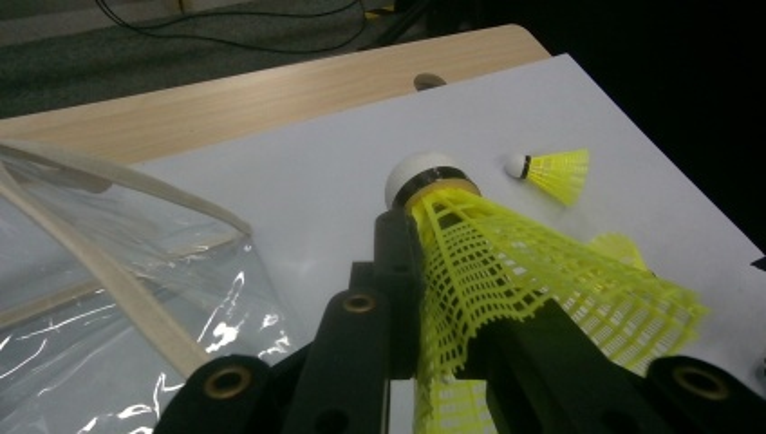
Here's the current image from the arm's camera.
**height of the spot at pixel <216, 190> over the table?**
It's 0.0 in up.

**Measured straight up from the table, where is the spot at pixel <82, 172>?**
Its height is 6.0 in.

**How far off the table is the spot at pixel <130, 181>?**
Its height is 5.2 in.

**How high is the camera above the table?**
The camera is at 12.9 in.

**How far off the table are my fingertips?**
I'd estimate 9.1 in.

